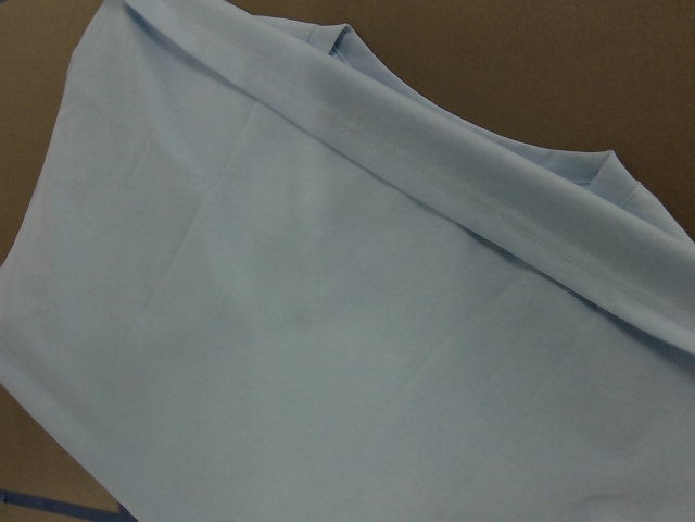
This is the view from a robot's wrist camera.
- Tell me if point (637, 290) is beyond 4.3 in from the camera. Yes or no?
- Yes.
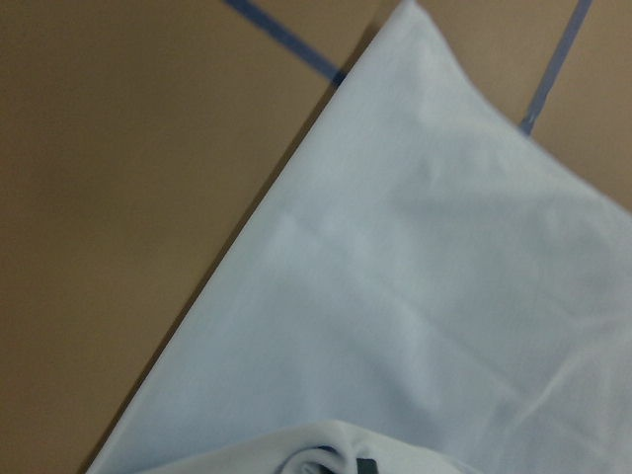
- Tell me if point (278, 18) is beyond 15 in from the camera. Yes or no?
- No.
